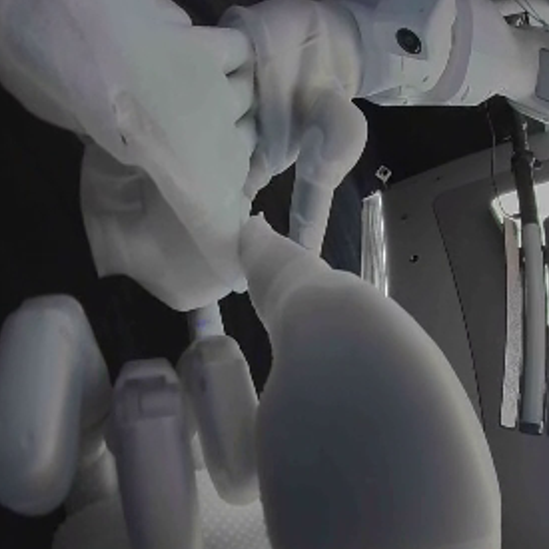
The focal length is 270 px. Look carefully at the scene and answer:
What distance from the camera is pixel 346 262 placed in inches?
71.57

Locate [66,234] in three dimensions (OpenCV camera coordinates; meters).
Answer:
(-0.403, -0.079, 0.437)

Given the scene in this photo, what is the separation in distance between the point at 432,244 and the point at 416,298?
490mm

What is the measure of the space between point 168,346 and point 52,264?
0.29 metres

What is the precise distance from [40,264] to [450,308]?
1.92 metres

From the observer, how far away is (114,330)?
485mm

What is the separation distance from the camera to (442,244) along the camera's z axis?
6.144ft

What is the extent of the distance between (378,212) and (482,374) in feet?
5.37

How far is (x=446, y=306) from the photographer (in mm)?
1535

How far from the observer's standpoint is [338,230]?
1.83m

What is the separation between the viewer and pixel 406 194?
2.51 metres

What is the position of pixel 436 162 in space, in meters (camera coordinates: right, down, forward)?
(1.669, -0.995, 2.487)

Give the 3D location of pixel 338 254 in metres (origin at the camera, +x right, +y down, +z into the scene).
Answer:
(0.407, -0.107, 1.700)

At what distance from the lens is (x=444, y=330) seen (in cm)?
144.0

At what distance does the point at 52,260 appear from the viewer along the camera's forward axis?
1.322 ft

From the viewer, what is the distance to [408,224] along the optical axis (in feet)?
7.24

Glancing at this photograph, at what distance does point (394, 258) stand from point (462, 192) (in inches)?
36.90
